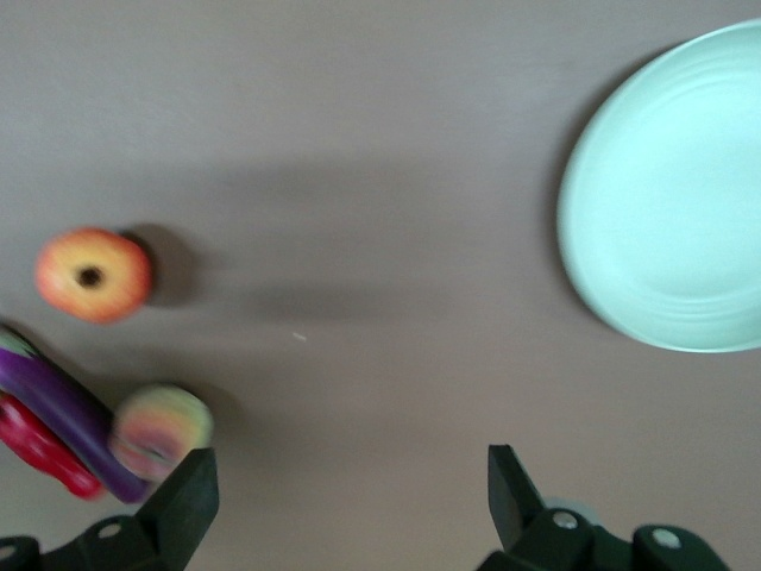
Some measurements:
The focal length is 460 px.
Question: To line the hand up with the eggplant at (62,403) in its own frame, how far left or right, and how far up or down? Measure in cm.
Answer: 28cm left; 7cm down.

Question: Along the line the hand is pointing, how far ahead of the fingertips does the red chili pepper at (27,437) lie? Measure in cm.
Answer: 24cm.

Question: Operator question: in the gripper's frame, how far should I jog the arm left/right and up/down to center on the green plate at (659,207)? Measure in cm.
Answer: 22cm right; 10cm up.

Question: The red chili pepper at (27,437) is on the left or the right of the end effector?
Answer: Left.

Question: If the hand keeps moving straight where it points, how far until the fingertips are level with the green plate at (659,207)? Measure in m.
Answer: 0.19m.

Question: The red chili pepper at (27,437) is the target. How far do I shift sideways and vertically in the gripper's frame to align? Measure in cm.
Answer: 31cm left; 10cm down.

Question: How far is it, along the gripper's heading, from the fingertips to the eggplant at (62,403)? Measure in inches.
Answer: 10in.

